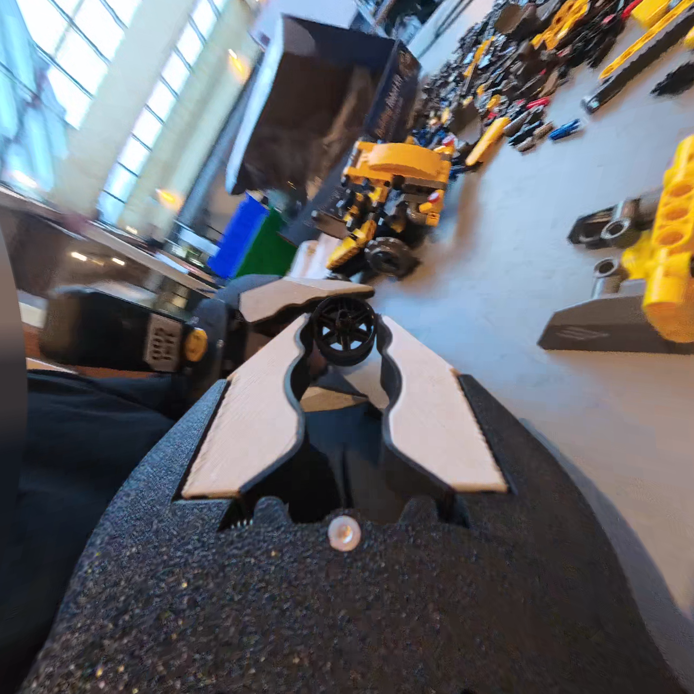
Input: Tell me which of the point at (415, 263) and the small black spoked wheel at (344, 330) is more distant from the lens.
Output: The point at (415, 263)
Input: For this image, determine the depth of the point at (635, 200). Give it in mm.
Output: About 98 mm
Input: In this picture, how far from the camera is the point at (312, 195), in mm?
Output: About 544 mm
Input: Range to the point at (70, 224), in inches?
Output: About 165.5 in
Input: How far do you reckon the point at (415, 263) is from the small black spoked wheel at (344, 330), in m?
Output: About 0.137 m
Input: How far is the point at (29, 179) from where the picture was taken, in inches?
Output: About 152.0 in
